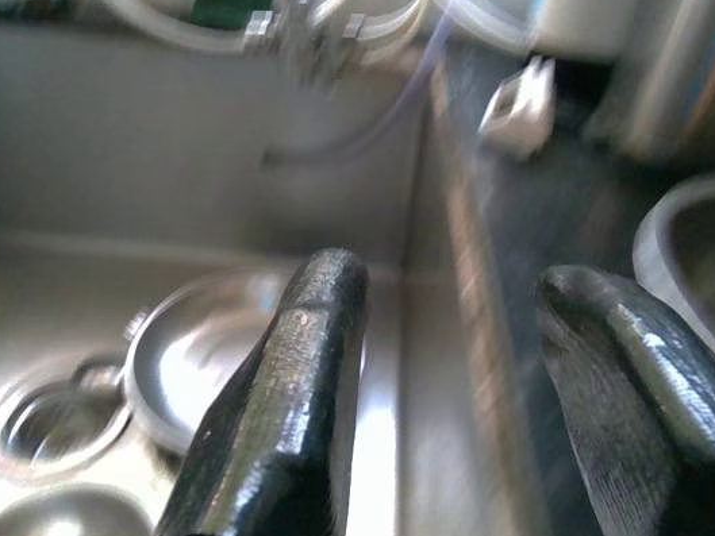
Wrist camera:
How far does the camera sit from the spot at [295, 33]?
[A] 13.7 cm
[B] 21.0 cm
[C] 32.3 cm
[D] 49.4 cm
C
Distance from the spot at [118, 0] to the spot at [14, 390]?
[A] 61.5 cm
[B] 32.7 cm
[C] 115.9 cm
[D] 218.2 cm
B
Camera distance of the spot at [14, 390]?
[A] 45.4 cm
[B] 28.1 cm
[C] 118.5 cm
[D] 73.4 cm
A
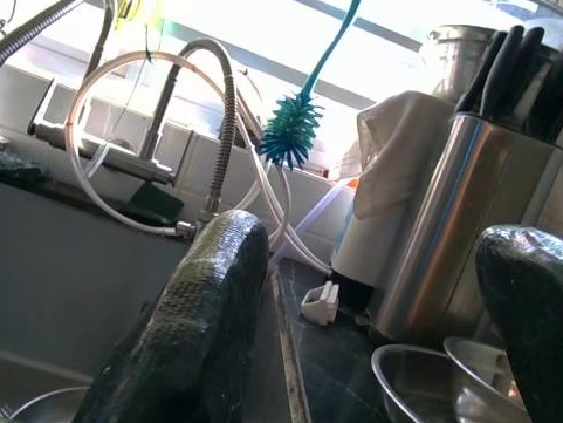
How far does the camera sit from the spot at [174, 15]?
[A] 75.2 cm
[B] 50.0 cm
A
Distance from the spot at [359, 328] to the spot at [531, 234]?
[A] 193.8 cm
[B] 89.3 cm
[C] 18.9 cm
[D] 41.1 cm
D
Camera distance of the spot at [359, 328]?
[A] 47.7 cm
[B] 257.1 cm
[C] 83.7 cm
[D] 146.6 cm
A
